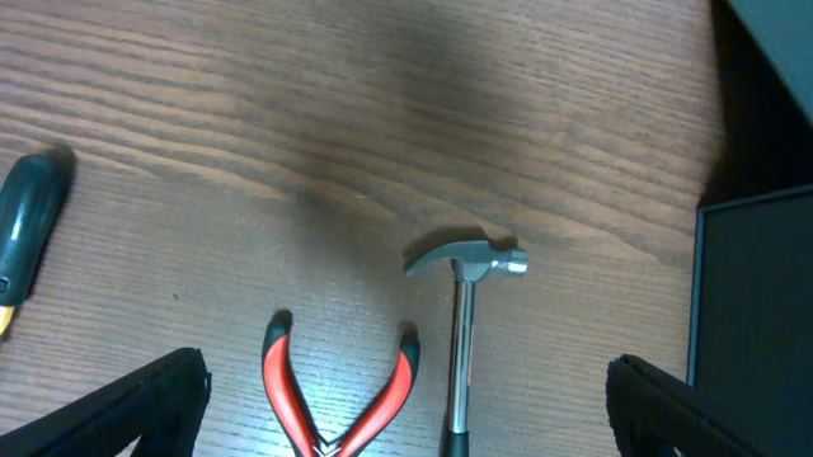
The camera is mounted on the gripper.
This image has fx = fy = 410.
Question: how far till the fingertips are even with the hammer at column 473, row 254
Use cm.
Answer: about 13 cm

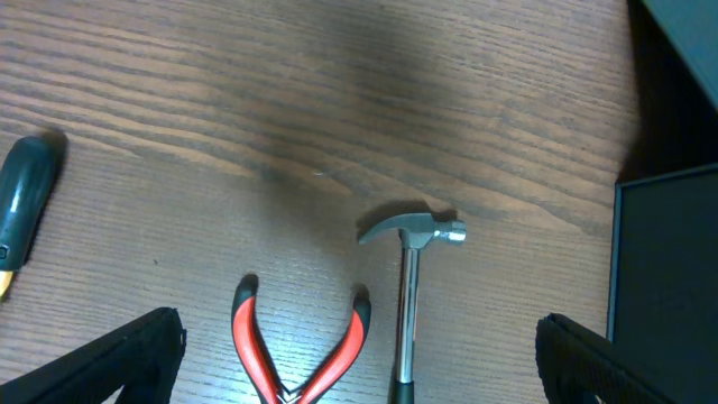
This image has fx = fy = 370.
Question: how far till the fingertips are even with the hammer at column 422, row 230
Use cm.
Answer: about 13 cm

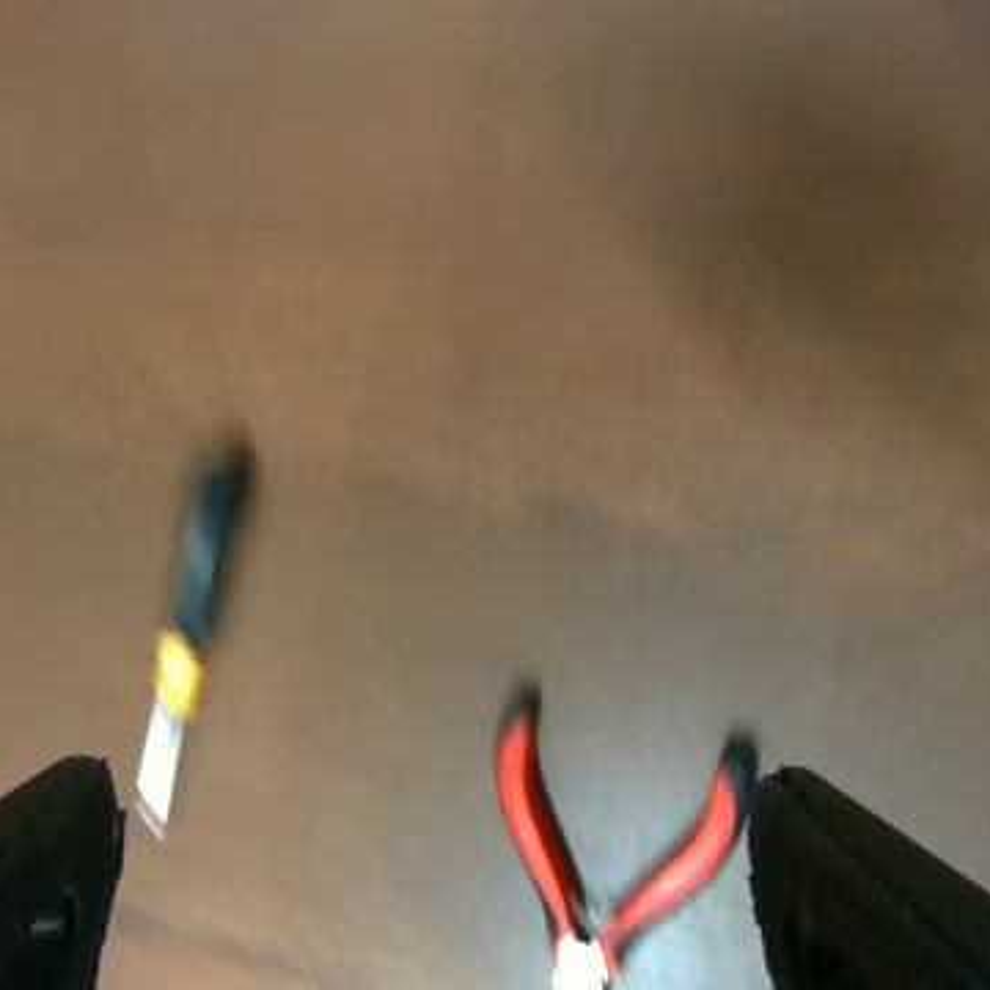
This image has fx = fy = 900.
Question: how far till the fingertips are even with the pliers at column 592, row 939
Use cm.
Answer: about 13 cm

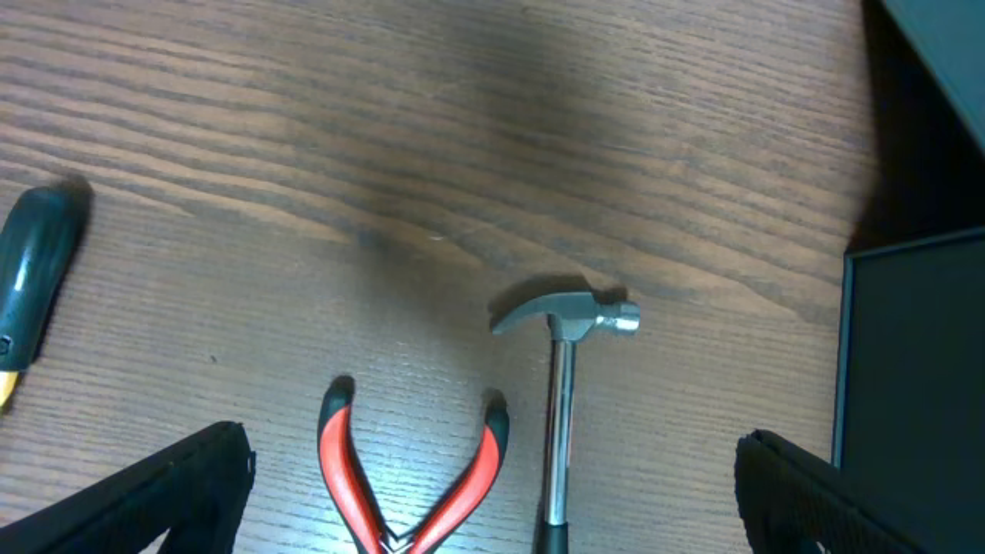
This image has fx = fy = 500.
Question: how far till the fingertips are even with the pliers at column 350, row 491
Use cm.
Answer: about 8 cm

